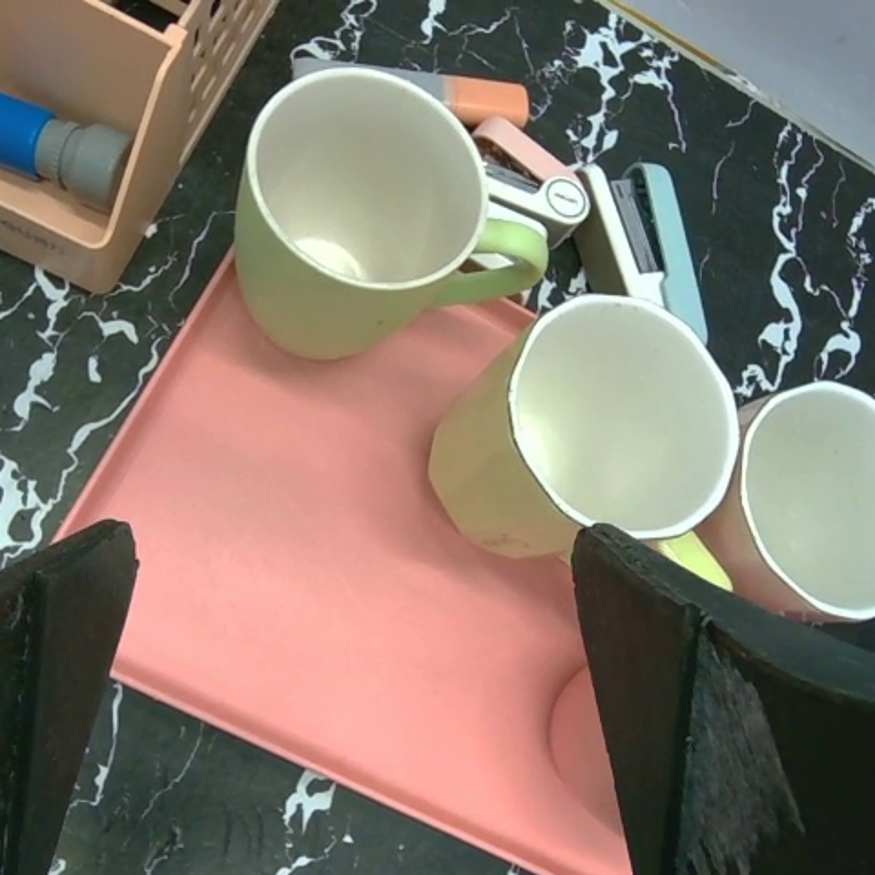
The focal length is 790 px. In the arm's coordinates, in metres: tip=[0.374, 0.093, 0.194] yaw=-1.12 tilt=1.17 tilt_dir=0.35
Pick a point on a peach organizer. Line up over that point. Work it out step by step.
Peach organizer: at (62, 53)
Where the gripper would land: (252, 612)
Error right in the image ≈ -0.084 m
Error up in the image ≈ 0.195 m
Image right, in the arm's axes = (cos(yaw), sin(yaw)) = (cos(-1.12), sin(-1.12)) = (0.436, -0.900)
Image up, in the arm's axes = (-sin(yaw), cos(yaw)) = (0.900, 0.436)
Move = error right * image right + error up * image up = -0.084 * (0.436, -0.900) + 0.195 * (0.900, 0.436) = (0.139, 0.161) m
New position = tip + move = (0.374, 0.093) + (0.139, 0.161) = (0.513, 0.254) m
Length of the move = sqrt(0.139^2 + 0.161^2) = 0.213 m
Lined up before moving (within 0.02 m)? 0.213 >= 0.02, so no
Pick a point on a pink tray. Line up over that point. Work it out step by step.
Pink tray: at (369, 646)
Where the gripper would land: (252, 612)
Error right in the image ≈ 0.048 m
Error up in the image ≈ -0.013 m
Image right, in the arm's axes = (cos(yaw), sin(yaw)) = (cos(-1.12), sin(-1.12)) = (0.436, -0.900)
Image up, in the arm's axes = (-sin(yaw), cos(yaw)) = (0.900, 0.436)
Move = error right * image right + error up * image up = 0.048 * (0.436, -0.900) + (-0.013) * (0.900, 0.436) = (0.009, -0.049) m
New position = tip + move = (0.374, 0.093) + (0.009, -0.049) = (0.383, 0.044) m
Length of the move = sqrt(0.009^2 + (-0.049)^2) = 0.050 m
Lined up before moving (within 0.02 m)? 0.050 >= 0.02, so no
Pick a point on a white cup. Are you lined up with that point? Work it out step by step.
White cup: at (584, 438)
Where the gripper would land: (252, 612)
Error right in the image ≈ 0.126 m
Error up in the image ≈ 0.068 m
Image right, in the arm's axes = (cos(yaw), sin(yaw)) = (cos(-1.12), sin(-1.12)) = (0.436, -0.900)
Image up, in the arm's axes = (-sin(yaw), cos(yaw)) = (0.900, 0.436)
Move = error right * image right + error up * image up = 0.126 * (0.436, -0.900) + 0.068 * (0.900, 0.436) = (0.116, -0.084) m
New position = tip + move = (0.374, 0.093) + (0.116, -0.084) = (0.490, 0.009) m
Length of the move = sqrt(0.116^2 + (-0.084)^2) = 0.143 m
Lined up (within 0.02 m)? 0.143 >= 0.02, so no
